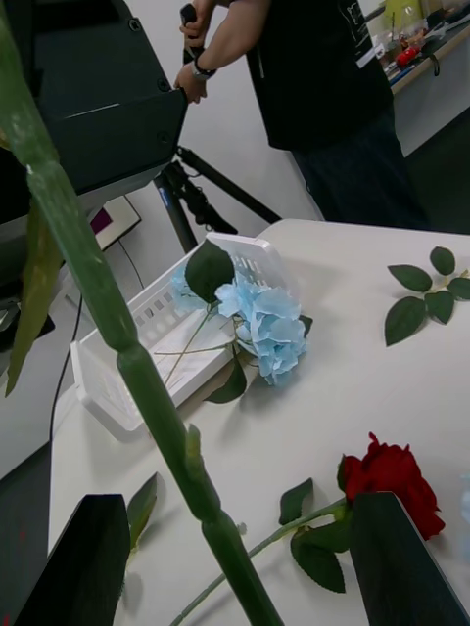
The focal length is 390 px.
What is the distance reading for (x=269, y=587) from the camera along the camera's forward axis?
0.33m

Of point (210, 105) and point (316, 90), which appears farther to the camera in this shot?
point (210, 105)

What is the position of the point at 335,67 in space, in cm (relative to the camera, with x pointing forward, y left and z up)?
(88.2, -24.4, 57.4)

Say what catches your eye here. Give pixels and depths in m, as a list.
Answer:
- blue flower (264, 329): 0.499 m

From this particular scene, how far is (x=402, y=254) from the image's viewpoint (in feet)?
1.93

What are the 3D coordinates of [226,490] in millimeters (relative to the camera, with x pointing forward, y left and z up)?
(432, 4, -199)

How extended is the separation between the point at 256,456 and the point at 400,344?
216mm

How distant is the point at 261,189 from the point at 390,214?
4.680 feet

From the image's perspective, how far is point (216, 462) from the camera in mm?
473

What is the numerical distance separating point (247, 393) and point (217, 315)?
9.31 inches

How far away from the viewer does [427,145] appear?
8.692 feet

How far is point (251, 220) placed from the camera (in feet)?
7.69

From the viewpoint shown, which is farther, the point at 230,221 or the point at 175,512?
the point at 230,221

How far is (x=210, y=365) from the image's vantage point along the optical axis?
0.58m

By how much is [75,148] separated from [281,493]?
38.2cm

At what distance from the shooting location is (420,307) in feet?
1.53

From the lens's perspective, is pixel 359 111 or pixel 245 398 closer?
pixel 245 398

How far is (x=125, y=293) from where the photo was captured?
224.1 centimetres
